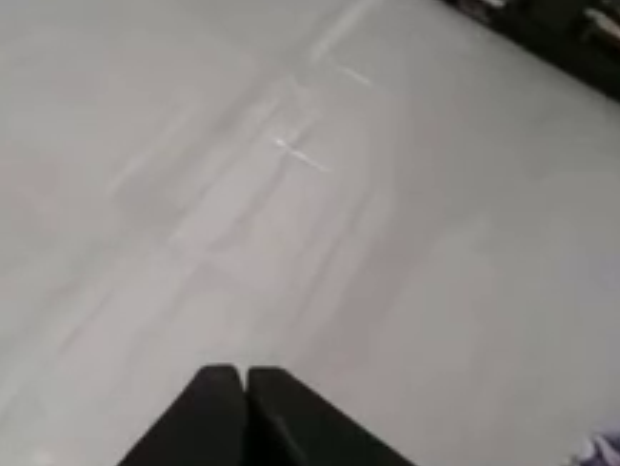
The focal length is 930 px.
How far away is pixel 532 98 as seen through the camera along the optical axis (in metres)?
0.69

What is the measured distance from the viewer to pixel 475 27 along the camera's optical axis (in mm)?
750

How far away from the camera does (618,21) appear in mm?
718

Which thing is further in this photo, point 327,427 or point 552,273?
point 552,273

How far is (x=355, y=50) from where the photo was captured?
2.094 feet

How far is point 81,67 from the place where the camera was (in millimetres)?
491

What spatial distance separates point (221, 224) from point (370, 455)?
0.37 m

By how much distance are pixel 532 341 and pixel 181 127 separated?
209mm

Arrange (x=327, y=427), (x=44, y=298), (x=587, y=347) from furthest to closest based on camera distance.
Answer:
(x=587, y=347) → (x=44, y=298) → (x=327, y=427)

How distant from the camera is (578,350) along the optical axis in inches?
19.48

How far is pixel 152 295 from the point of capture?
388 millimetres

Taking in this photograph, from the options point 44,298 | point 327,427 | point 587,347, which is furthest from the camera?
point 587,347

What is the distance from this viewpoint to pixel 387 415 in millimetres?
398

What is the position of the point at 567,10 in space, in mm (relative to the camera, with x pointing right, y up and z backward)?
(181, 161, -711)

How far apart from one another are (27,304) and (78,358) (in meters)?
0.03

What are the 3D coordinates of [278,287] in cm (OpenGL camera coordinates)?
(-1.6, -2.5, -42.9)

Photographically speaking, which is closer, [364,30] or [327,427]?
[327,427]

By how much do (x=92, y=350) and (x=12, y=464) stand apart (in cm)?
6.3

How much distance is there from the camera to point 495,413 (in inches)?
16.98

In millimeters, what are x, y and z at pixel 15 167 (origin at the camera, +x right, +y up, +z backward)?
(-135, 30, -410)

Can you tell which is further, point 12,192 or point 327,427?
point 12,192

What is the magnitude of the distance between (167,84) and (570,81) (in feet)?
1.18

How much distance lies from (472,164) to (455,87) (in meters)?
0.09
